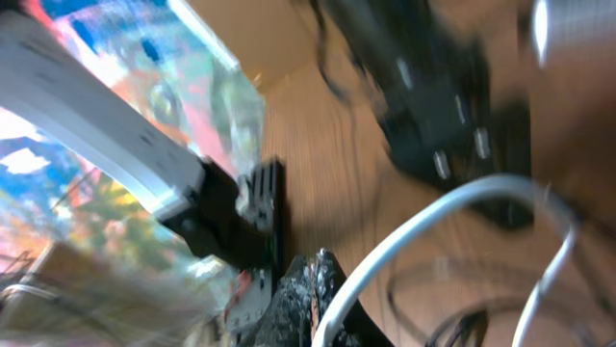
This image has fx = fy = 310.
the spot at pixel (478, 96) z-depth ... 153 millimeters
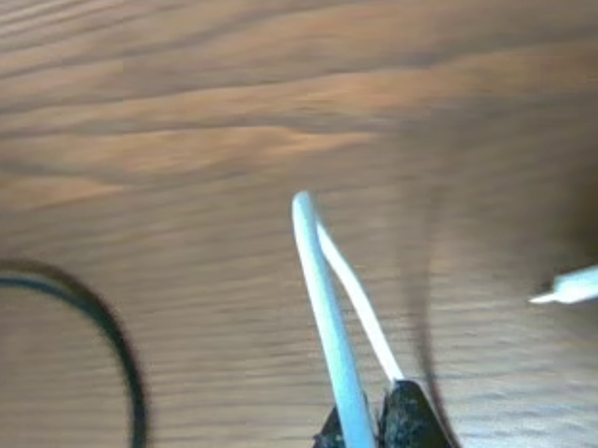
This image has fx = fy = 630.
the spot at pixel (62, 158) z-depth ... 266 millimeters
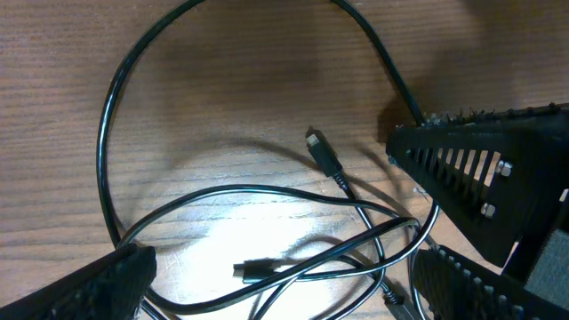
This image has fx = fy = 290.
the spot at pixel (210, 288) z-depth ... 179 millimeters
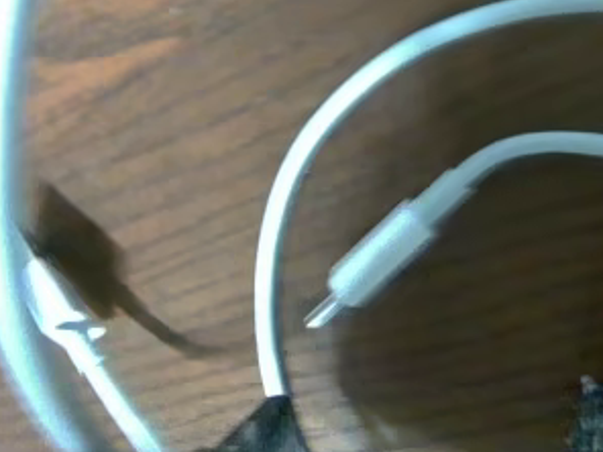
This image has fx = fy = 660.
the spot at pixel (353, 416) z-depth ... 111 millimeters
